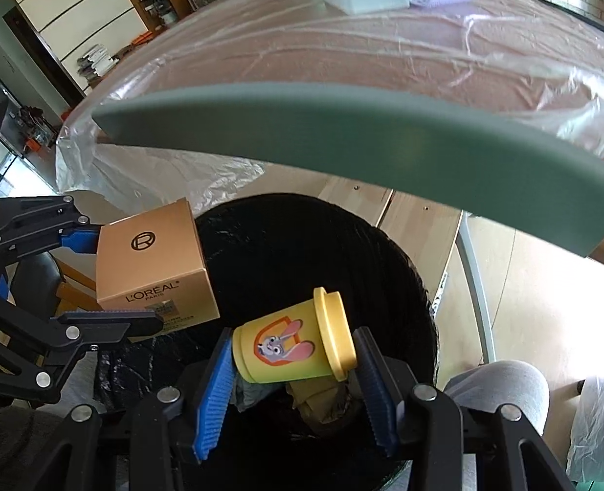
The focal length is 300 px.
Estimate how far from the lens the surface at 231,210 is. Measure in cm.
23.4 cm
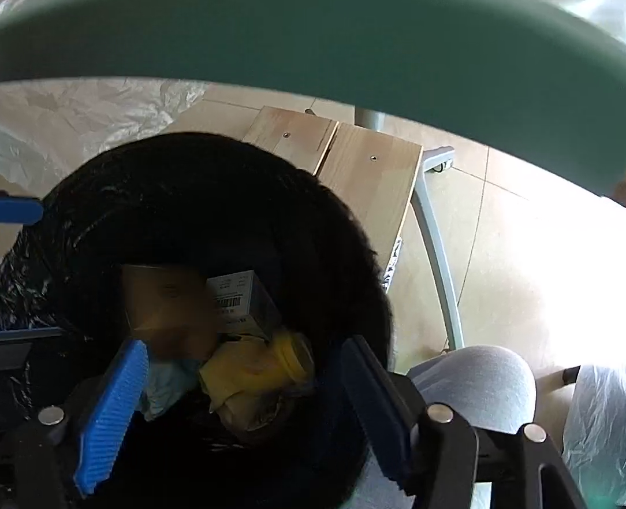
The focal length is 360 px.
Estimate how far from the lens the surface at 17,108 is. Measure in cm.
29.6 cm
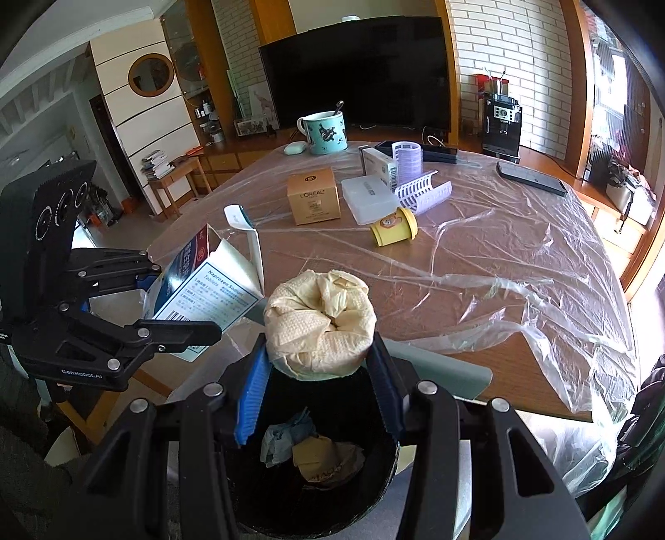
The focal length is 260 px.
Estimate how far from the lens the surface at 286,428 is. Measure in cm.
32.6 cm
